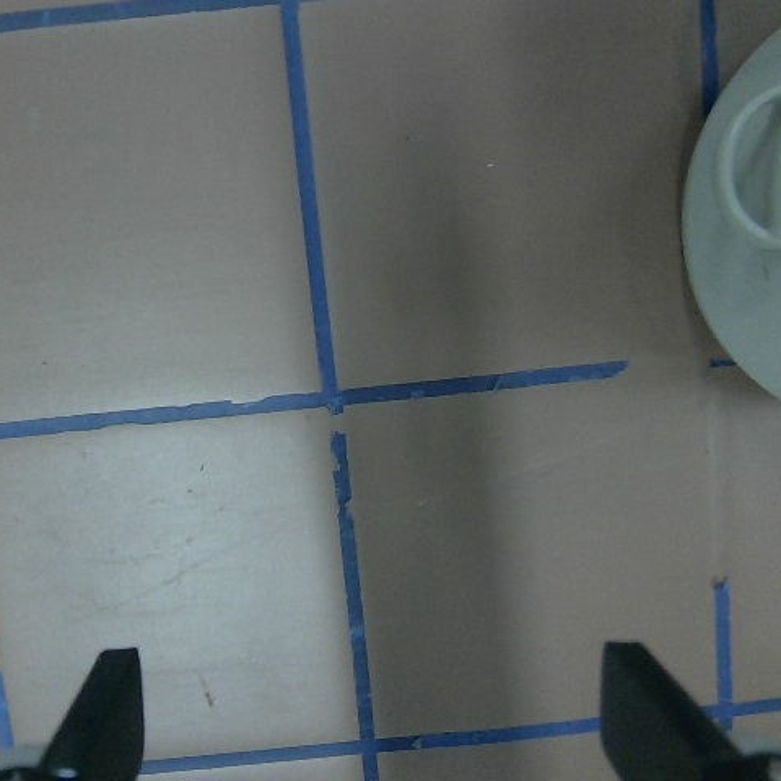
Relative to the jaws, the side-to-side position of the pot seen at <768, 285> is 23.6 cm right.
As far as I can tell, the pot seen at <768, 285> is 40.5 cm from the camera.
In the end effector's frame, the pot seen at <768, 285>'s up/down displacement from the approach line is 8.9 cm up.
